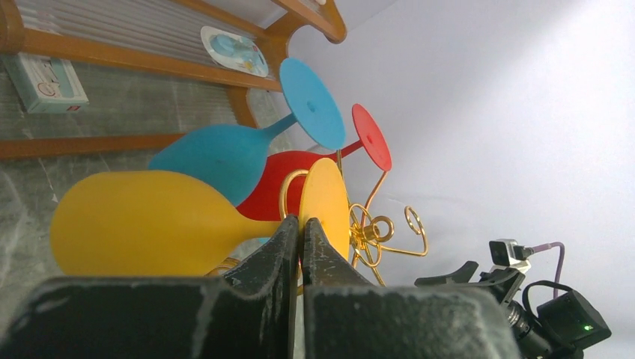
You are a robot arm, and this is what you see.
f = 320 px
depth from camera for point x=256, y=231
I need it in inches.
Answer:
~6.9 inches.
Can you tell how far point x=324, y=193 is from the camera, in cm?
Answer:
~16.6 centimeters.
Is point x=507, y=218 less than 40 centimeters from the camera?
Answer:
No.
